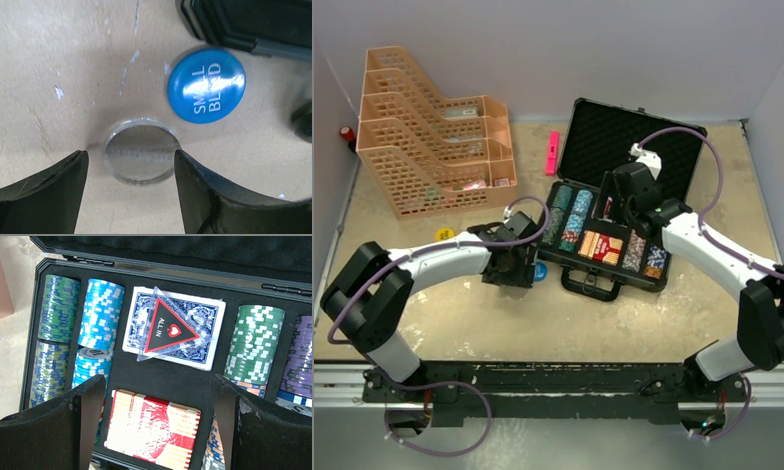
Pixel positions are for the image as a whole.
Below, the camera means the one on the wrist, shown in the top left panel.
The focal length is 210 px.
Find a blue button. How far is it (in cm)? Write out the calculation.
Location: (206, 85)
Opposite edges: (167, 86), (245, 86)
Apparent span = 245 − 167 = 78 px
Actual span ≈ 5.0 cm
Distance = focal length × actual span ÷ apparent span = 210 × 5.0 ÷ 78 = 13.5 cm
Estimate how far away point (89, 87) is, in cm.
13.5
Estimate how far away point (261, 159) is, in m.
0.171
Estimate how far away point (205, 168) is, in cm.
10.7
